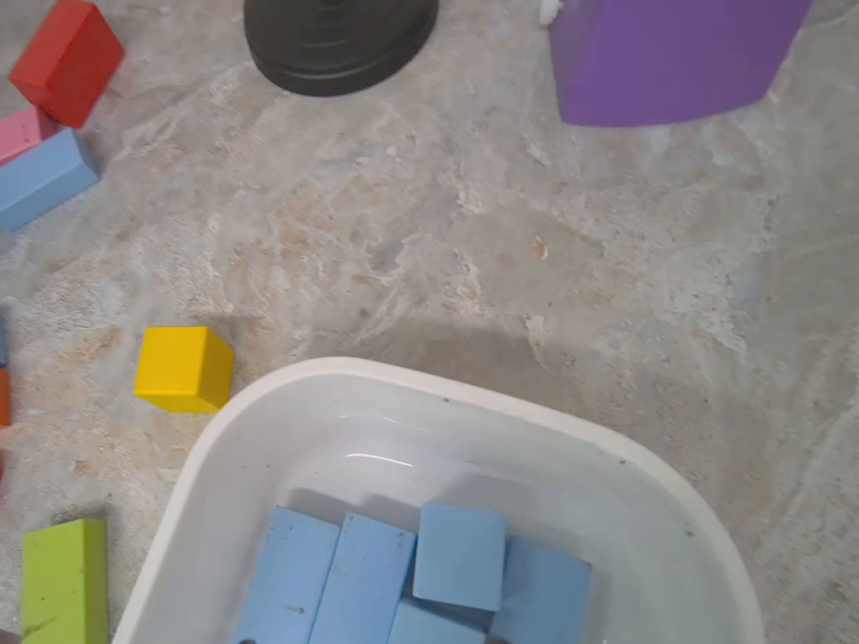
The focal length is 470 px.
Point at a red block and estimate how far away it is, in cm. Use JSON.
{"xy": [71, 58], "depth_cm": 27.8}
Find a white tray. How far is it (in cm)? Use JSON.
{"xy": [341, 435], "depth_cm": 20.1}
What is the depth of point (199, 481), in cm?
15.2
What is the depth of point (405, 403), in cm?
16.1
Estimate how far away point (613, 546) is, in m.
0.18
